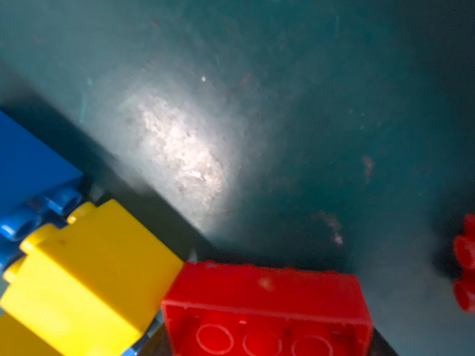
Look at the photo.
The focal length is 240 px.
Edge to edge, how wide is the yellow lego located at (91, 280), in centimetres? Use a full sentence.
The width across the yellow lego located at (91, 280) works out to 4.3 cm.
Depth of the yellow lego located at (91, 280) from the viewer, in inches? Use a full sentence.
From the viewpoint of this photo, the yellow lego located at (91, 280) is 2.8 in away.
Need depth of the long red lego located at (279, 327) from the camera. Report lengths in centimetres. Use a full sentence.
In camera coordinates, the long red lego located at (279, 327) has a depth of 8.0 cm.
